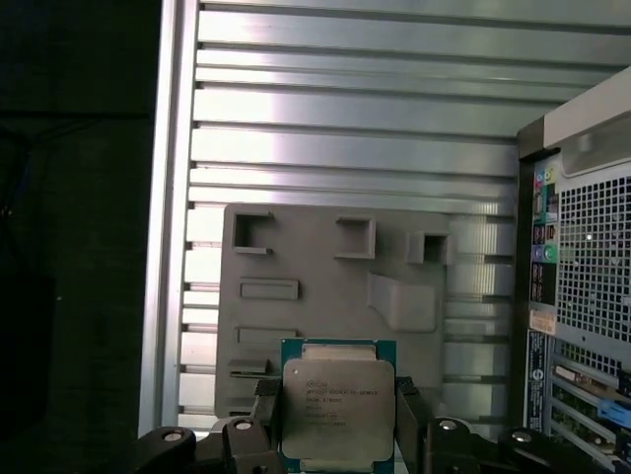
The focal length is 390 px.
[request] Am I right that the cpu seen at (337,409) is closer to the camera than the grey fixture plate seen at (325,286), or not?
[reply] Yes.
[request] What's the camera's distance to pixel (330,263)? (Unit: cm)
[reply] 37.8 centimeters, roughly.
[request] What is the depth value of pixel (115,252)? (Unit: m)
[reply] 1.221 meters or so.
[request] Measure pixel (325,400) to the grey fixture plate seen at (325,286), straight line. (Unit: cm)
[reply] About 23.1 centimeters apart.
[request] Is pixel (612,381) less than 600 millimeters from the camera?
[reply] Yes.
